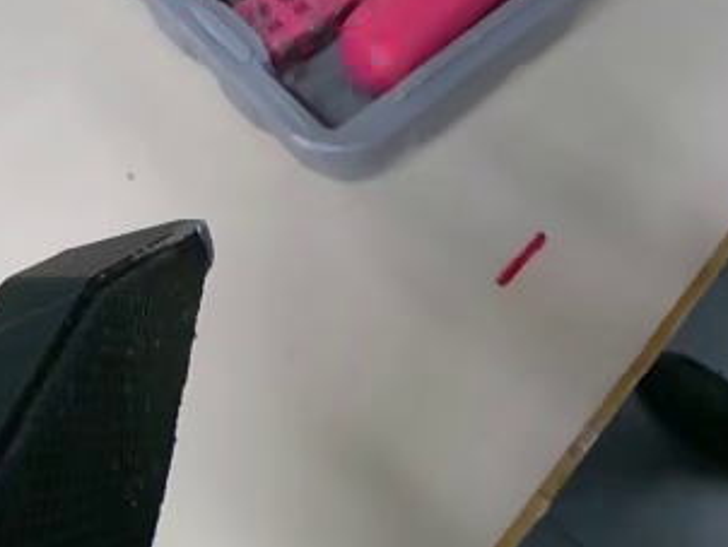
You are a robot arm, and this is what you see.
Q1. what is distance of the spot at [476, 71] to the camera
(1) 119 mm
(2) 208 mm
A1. (2) 208 mm

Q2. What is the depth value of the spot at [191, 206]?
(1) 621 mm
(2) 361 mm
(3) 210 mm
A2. (3) 210 mm

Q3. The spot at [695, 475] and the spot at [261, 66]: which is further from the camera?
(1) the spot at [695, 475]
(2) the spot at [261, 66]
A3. (1) the spot at [695, 475]

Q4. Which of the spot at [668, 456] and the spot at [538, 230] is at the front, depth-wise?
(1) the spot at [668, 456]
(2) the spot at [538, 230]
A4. (2) the spot at [538, 230]

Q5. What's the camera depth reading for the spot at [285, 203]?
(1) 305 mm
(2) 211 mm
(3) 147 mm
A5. (2) 211 mm

